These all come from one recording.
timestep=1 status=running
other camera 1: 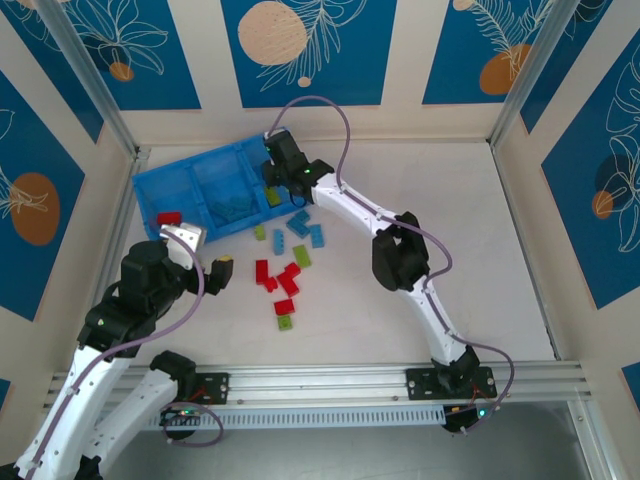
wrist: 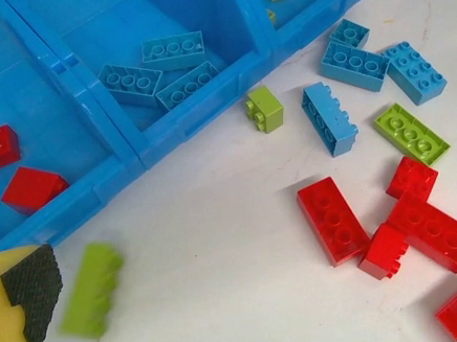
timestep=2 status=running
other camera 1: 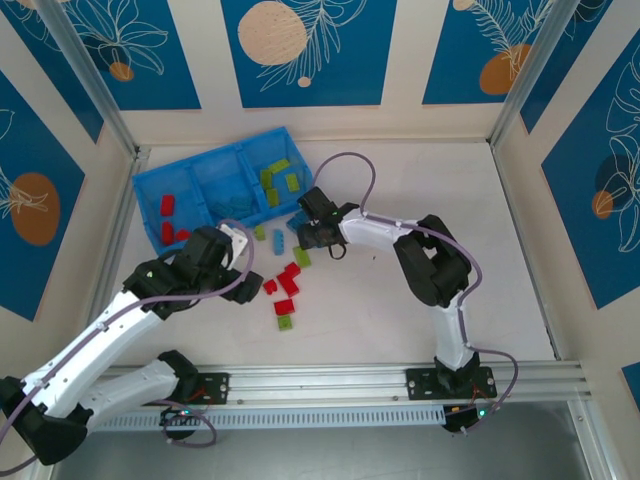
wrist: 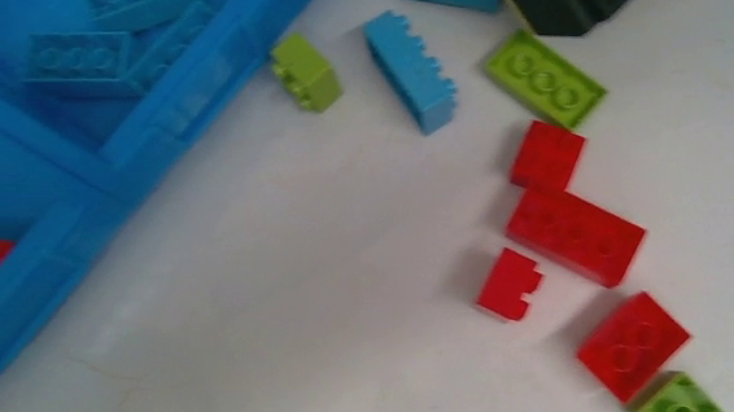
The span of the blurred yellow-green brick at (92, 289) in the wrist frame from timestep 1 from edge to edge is 1.2 inches.
